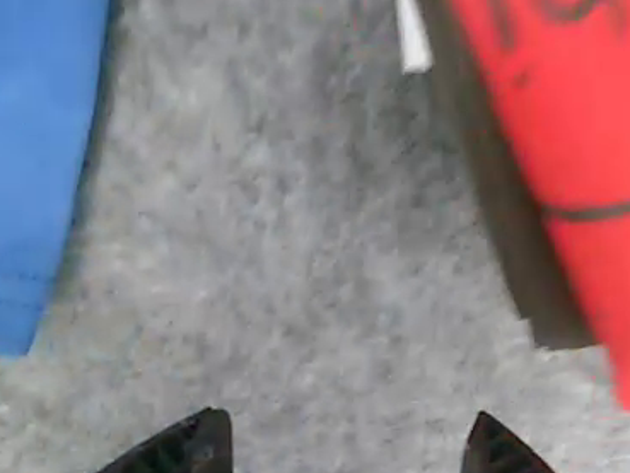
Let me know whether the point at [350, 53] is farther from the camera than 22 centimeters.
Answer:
no
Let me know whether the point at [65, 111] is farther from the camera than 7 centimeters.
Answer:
yes
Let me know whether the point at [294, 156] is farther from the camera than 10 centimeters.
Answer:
yes
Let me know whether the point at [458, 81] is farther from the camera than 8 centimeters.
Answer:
yes
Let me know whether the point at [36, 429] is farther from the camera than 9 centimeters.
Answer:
yes
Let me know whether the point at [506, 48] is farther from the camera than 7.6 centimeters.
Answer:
yes
